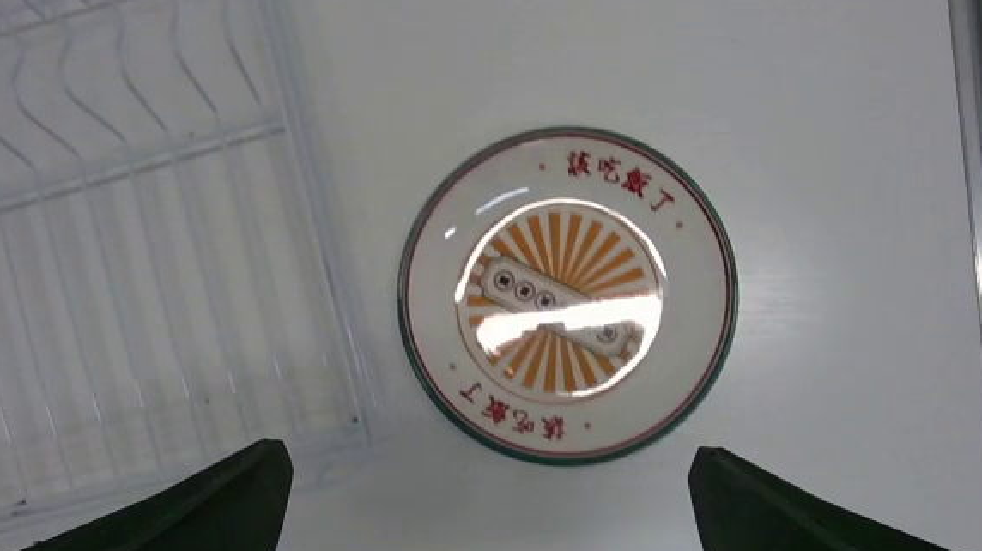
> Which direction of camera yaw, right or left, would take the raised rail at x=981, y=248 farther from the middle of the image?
Left.
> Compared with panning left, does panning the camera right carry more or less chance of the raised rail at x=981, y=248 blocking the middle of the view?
More.
